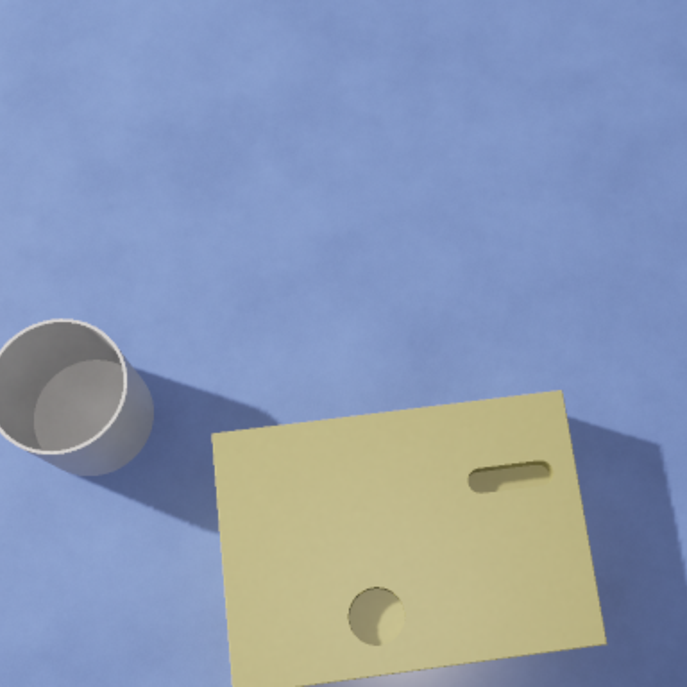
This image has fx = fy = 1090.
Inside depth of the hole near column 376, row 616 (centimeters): 1.1
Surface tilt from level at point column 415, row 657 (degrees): 0
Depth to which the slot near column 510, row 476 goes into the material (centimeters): 1.1
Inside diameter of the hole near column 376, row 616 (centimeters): 2.5
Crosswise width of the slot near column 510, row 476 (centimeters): 1.2
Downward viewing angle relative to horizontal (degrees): 73
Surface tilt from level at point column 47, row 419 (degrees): 0
